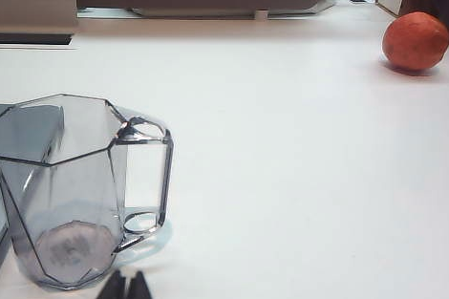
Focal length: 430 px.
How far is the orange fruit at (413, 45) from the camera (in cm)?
54.5
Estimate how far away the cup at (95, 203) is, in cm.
28.0
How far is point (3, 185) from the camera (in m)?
0.232
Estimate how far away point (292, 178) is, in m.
0.381
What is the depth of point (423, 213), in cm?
34.5
